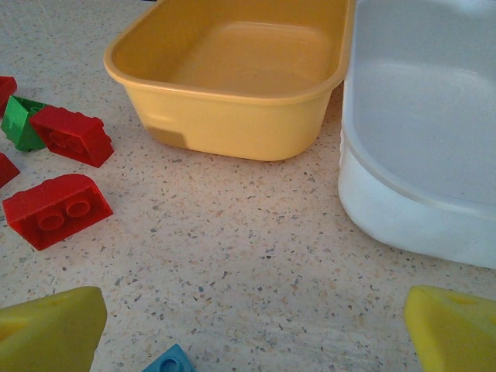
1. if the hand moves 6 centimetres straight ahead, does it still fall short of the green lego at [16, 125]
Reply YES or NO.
YES
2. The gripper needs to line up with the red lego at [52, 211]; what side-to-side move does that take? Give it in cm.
Roughly 11.2 centimetres to the left.
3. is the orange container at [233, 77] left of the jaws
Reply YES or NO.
YES
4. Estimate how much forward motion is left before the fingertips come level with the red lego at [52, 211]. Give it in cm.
Approx. 7.8 centimetres.
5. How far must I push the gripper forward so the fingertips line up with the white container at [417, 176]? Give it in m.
0.136 metres along the approach axis.
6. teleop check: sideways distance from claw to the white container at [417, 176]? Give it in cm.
That's 12.2 centimetres to the right.
